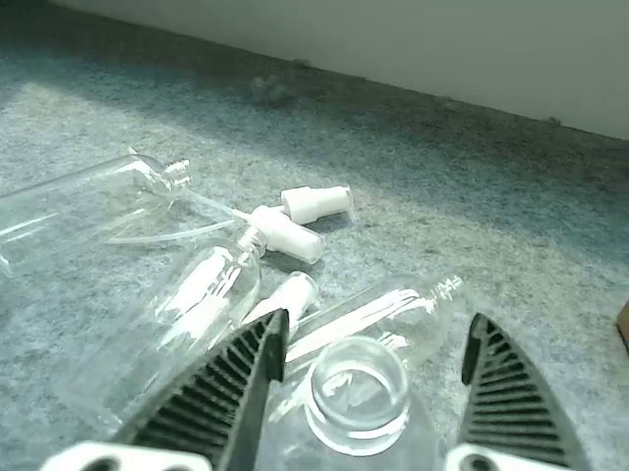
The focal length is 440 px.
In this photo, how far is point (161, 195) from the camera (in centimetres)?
26.3

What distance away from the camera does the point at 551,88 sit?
379 millimetres

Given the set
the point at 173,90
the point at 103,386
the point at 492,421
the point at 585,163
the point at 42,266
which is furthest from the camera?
the point at 173,90

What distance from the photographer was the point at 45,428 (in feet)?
0.581

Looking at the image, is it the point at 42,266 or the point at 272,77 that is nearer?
the point at 42,266

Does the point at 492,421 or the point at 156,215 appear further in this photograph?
the point at 156,215

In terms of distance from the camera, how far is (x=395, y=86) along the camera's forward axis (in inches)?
16.88

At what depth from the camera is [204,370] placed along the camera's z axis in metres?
0.099

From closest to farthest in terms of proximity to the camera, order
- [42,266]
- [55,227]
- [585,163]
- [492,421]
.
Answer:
[492,421], [42,266], [55,227], [585,163]

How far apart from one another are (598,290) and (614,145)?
180 mm

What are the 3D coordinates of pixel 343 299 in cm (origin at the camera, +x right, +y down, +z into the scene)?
(0.9, 3.4, 23.4)

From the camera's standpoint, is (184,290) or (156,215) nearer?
(184,290)

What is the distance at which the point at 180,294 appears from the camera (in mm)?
193

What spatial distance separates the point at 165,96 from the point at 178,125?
0.179 feet

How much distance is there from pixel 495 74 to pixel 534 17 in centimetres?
5.2

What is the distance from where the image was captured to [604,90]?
0.362 meters

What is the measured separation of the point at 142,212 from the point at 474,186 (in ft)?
0.736

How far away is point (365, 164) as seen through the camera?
33.1 cm

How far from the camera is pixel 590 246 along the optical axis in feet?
0.904

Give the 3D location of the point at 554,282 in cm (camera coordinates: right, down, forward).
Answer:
(12.9, 2.6, 25.2)

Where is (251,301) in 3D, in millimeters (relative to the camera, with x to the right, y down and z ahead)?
(-35, 31, 208)

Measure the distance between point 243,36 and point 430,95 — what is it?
0.210 meters

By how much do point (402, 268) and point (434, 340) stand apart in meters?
0.055
